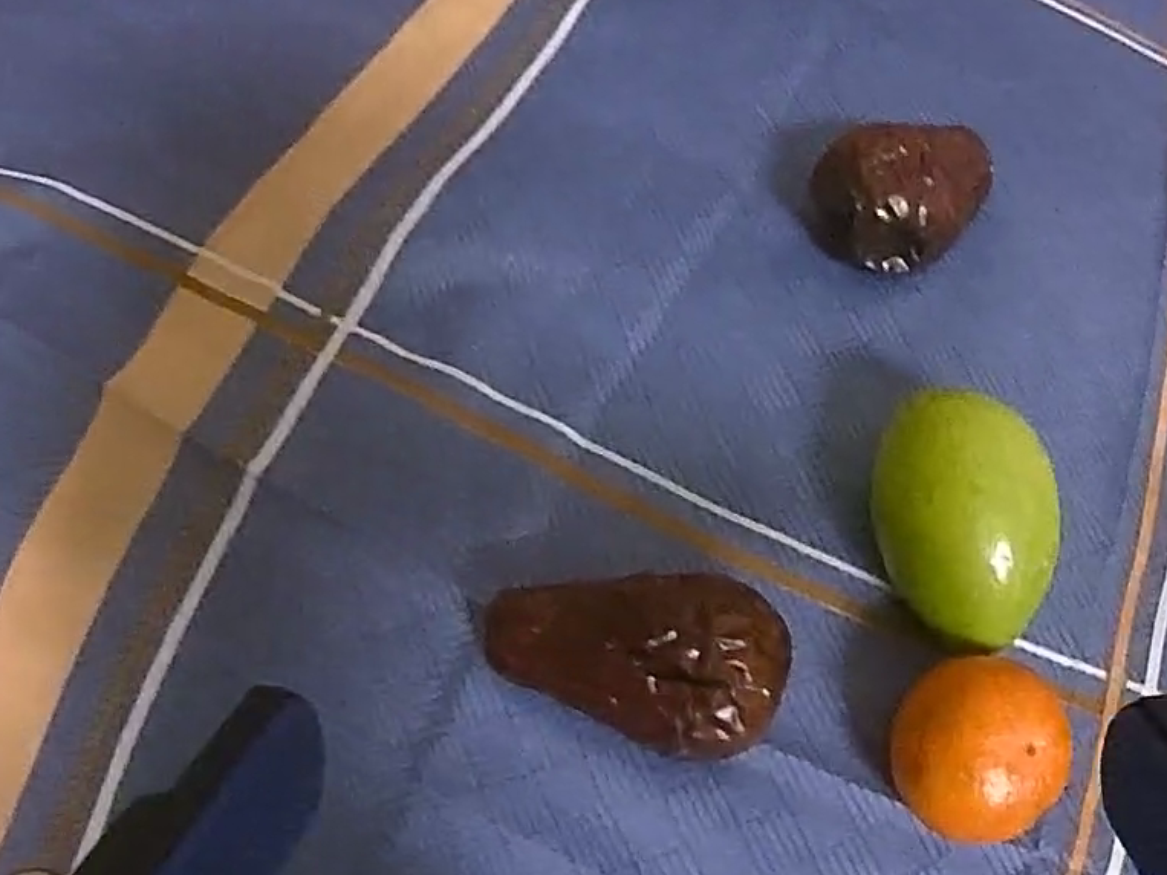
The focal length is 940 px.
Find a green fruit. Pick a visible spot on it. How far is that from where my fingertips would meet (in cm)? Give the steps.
Where the fingertips would meet: pixel (701, 662), depth ≈ 13.1 cm
Green fruit: pixel (964, 499), depth ≈ 16.8 cm
Ahead = object depth - fingertip depth = 16.8 - 13.1 = 3.7 cm
Right of the fingertips ≈ 4.8 cm
Down from the fingertips ≈ -2.0 cm
Straight-line distance = √(ahead² + right² + down²) = √(3.7² + 4.8² + (-2.0)²) = 6.4 cm
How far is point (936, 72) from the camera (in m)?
0.261
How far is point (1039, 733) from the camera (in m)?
0.152
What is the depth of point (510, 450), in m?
0.191
